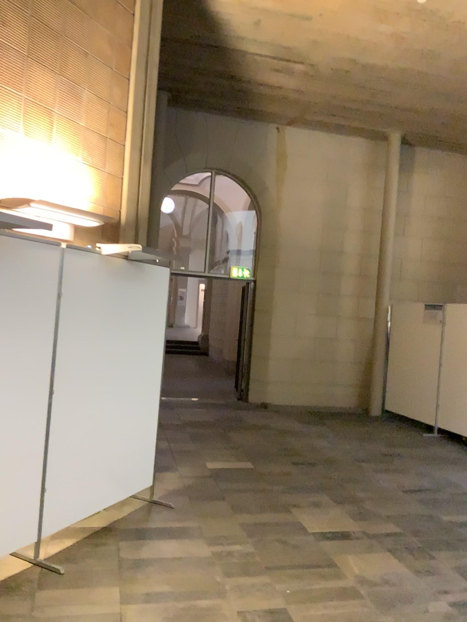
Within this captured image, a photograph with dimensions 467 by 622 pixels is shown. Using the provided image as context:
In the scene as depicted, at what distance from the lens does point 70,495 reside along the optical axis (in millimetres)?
3369

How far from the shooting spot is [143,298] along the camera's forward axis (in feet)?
12.8

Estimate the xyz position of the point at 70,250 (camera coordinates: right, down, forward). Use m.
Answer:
(-1.02, -0.34, 3.24)

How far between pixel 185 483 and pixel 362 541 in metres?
1.59

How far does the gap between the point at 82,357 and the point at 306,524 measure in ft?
6.85

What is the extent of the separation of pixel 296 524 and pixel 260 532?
0.33 meters

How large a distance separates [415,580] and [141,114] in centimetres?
380

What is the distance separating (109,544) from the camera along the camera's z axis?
11.1 feet

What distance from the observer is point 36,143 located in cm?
322

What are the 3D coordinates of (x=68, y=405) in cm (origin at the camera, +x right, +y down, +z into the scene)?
(-105, 65, 328)

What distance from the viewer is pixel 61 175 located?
3398 mm

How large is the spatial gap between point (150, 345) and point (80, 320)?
31.0 inches

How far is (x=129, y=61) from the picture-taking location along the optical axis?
13.0 feet

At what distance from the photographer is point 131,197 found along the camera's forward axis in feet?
13.3

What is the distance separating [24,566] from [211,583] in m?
1.11

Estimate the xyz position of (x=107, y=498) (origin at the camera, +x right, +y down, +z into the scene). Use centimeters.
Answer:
(-91, 140, 372)

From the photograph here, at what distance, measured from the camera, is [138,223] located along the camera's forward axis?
13.6 ft

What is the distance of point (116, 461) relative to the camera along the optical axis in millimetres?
3805
